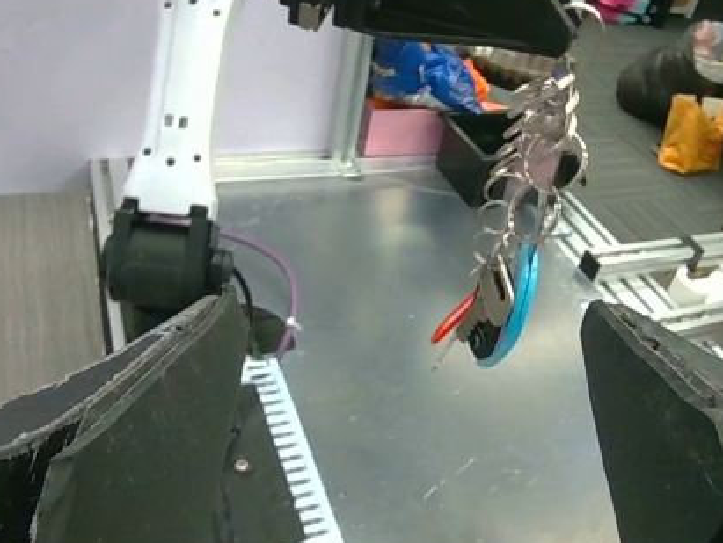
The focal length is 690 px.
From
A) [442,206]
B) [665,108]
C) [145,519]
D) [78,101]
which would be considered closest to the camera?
[145,519]

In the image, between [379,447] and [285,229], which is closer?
[379,447]

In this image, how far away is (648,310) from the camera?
748mm

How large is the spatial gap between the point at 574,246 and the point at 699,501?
76.5 cm

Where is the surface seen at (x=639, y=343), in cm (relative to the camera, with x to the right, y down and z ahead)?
(4.6, 1.2, 11.0)

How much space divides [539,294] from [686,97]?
2593 millimetres

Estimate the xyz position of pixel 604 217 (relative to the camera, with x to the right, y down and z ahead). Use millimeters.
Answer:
(904, -202, 2489)

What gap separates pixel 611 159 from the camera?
287.7cm

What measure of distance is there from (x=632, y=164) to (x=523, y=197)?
289.0 centimetres

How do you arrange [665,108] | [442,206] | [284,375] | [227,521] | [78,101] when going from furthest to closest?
[665,108] > [442,206] > [78,101] > [284,375] > [227,521]

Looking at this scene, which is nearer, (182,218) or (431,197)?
(182,218)

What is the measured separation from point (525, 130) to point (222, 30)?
32.3 cm

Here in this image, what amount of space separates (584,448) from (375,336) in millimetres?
211

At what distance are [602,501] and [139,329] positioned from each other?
0.390 metres

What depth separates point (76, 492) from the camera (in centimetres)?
8.0

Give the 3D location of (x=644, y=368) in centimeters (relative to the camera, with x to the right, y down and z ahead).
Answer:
(4.5, 1.5, 10.6)

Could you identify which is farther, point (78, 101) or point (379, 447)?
point (78, 101)

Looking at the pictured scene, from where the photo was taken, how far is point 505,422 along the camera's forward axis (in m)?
0.593

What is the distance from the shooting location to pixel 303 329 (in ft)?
2.126

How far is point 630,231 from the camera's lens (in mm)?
2436

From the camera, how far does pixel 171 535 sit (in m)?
0.109

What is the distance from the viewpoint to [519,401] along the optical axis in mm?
614

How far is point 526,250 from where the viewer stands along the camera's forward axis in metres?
0.245
